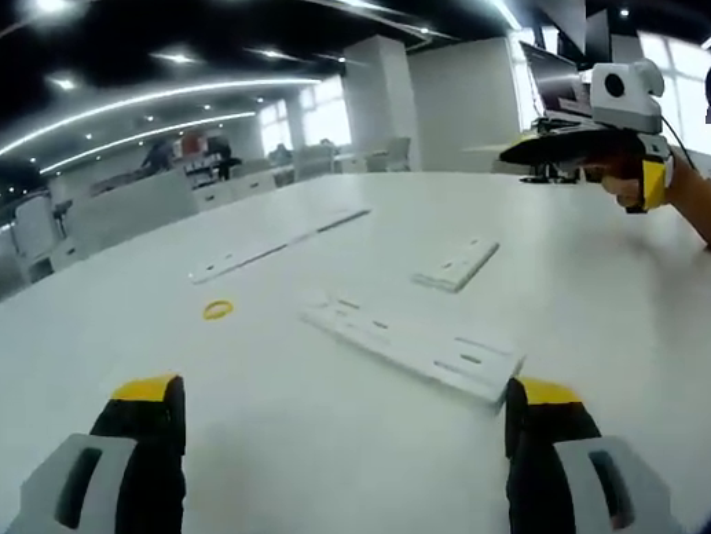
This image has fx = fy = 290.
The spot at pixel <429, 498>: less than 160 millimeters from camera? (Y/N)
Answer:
Y
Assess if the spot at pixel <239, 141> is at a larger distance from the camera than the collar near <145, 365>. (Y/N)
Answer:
collar not visible
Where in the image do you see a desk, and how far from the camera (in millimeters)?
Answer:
<305, 463>, 117 millimeters
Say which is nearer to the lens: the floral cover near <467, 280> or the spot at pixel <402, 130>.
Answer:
not in the image
